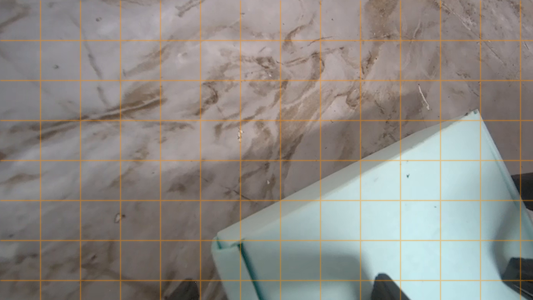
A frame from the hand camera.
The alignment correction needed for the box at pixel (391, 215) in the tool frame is 4.5 cm to the right and 1.5 cm up.
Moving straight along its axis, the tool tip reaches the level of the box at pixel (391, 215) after 2.2 cm.
